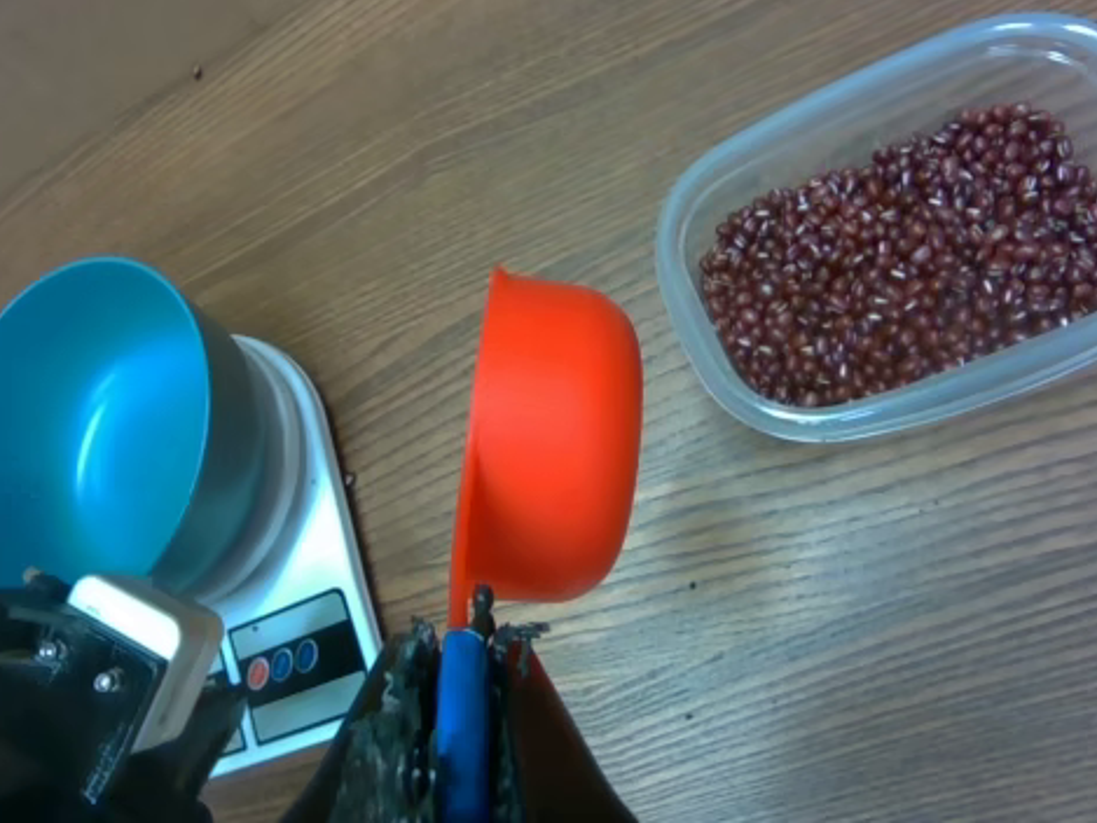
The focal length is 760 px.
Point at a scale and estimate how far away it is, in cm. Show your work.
Position in the image: (288, 588)
Edge pixels: (263, 342), (301, 749)
Size in pixels = sqrt((301 - 263)^2 + (749 - 342)^2) = 409 px
Actual size: about 20.3 cm
Depth = focal length * actual size / size in pixels = 760 * 20.3 / 409 = 37.7 cm
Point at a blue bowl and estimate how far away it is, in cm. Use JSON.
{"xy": [101, 452], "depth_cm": 40.5}
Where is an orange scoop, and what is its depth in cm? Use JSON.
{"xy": [553, 415], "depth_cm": 10.1}
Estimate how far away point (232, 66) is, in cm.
50.8
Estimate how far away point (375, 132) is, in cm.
44.4
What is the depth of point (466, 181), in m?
0.410
